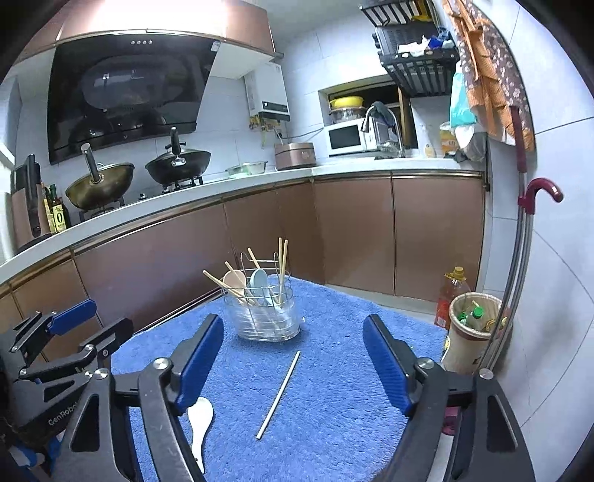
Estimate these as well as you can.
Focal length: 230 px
Tell me how far it is between the white spoon seen at [200, 419] and the bin seen at [473, 326]. Answer in centimeters. Answer in a sentence.
The distance from the white spoon seen at [200, 419] to the bin seen at [473, 326] is 78.3 centimetres.
How far into the scene is the blue towel seen at [334, 341], counting from the camera in centimeters? Answer in a sentence.
From where the picture was taken, the blue towel seen at [334, 341] is about 42.7 centimetres away.
Tell me how much more distant the bin seen at [473, 326] is than the single chopstick seen at [278, 394]. Answer in centimeters. Answer in a sentence.
Taking the single chopstick seen at [278, 394] as the reference, the bin seen at [473, 326] is farther away by 22.6 centimetres.
